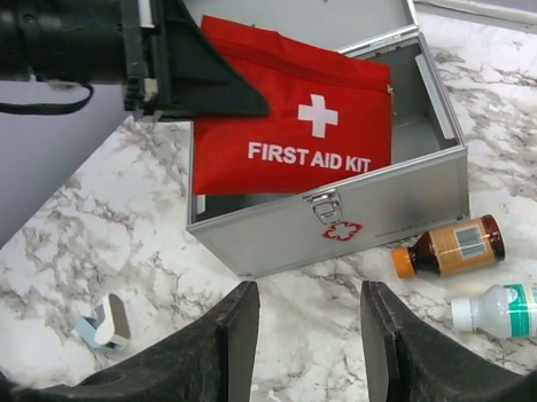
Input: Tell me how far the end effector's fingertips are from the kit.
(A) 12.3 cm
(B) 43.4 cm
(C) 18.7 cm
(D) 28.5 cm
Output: (B)
